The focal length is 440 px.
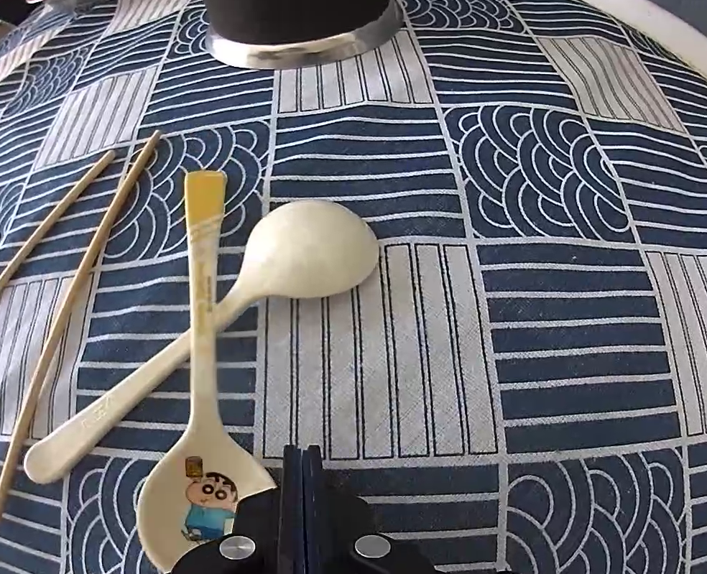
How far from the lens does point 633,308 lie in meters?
0.14

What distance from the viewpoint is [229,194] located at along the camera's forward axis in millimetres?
172

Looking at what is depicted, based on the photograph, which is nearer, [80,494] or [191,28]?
[80,494]

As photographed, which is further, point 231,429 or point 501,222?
point 501,222

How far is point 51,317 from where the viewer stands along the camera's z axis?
153 mm

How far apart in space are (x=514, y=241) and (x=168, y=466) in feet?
0.45

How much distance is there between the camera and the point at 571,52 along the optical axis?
0.21 metres

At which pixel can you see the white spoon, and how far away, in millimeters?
(314, 247), 143 millimeters

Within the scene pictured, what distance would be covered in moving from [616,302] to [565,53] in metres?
0.16

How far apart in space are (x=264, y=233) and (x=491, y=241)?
8.0cm

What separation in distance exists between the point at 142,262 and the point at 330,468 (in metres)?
0.11

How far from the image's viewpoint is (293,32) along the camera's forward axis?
7.85 inches

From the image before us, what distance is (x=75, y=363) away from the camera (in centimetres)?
14.2

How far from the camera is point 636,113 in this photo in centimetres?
18.6

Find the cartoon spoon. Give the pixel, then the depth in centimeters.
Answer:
[185, 513], 10.7 centimeters

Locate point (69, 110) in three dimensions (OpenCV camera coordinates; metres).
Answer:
(-0.173, -0.121, 0.224)

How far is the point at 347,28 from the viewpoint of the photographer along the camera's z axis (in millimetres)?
204

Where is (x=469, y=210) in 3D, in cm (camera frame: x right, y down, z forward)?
(4.4, -2.9, 16.1)

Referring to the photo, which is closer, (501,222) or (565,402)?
(565,402)
